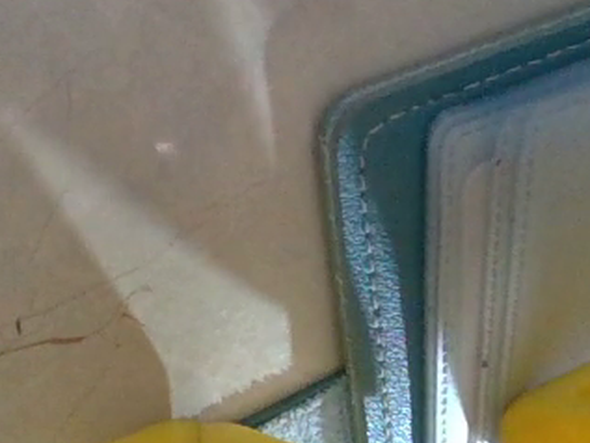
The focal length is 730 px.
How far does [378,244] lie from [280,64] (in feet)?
0.090

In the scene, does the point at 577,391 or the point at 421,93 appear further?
the point at 577,391

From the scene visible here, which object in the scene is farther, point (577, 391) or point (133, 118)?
point (577, 391)

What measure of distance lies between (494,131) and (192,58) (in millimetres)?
39

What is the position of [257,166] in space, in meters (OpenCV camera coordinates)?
(-0.004, -0.006, 0.079)

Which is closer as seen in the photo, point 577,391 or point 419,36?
point 419,36

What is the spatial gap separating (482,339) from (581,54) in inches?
1.55

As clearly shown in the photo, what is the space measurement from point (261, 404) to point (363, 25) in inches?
2.02

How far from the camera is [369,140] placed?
8.4 cm

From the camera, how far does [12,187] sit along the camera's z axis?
2.60 inches

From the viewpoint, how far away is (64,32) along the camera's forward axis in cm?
6.2

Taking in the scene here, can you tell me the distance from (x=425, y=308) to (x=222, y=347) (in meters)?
0.027

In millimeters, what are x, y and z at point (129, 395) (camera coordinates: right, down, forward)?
(-20, 21, 86)

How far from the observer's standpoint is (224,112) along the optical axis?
74 millimetres

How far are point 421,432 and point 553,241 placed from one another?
0.109 feet

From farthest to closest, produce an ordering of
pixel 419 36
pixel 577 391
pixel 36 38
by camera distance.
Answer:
1. pixel 577 391
2. pixel 419 36
3. pixel 36 38

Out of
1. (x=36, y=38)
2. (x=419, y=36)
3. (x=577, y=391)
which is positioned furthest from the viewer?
(x=577, y=391)

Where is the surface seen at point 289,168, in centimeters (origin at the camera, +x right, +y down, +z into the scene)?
(-0.1, -0.6, 8.2)

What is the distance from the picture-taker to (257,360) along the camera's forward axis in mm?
94

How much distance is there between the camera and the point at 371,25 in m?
0.078

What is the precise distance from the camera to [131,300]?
0.080 meters

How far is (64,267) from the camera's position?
0.240ft

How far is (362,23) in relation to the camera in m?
0.077
